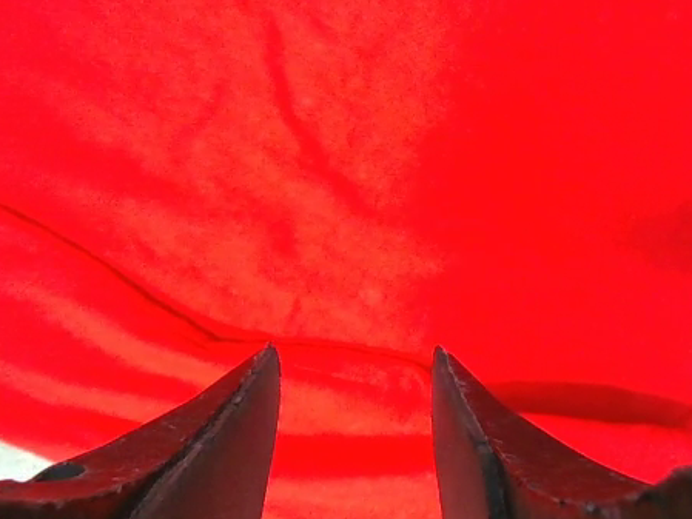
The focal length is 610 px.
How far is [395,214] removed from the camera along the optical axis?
211 mm

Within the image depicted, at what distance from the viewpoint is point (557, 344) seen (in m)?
0.21

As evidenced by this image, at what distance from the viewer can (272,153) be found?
21.4cm

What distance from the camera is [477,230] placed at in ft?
0.67

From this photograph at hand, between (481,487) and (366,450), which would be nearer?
(481,487)

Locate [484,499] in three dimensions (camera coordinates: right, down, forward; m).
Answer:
(0.017, 0.029, 0.072)

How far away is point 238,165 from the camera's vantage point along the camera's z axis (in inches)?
8.63

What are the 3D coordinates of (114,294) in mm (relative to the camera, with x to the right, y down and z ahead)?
(-92, 14, 246)

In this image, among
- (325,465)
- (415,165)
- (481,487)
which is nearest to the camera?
(481,487)

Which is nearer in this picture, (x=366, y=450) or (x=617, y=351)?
(x=617, y=351)

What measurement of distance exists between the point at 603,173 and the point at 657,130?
2.0 cm

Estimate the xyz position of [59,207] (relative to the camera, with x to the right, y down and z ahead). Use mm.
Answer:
(-111, -20, 240)

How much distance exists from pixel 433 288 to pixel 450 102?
0.211 ft

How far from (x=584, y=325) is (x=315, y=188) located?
106mm

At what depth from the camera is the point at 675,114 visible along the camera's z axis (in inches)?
7.05

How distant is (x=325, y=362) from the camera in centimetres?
23.5

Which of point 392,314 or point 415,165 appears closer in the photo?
point 415,165

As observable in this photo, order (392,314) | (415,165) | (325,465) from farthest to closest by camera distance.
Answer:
(325,465)
(392,314)
(415,165)

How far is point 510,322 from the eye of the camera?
213 millimetres

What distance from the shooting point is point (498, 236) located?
20.4 cm

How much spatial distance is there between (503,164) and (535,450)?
130 mm

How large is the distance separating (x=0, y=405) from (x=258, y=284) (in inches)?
5.57

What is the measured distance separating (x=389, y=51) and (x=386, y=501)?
0.18 meters
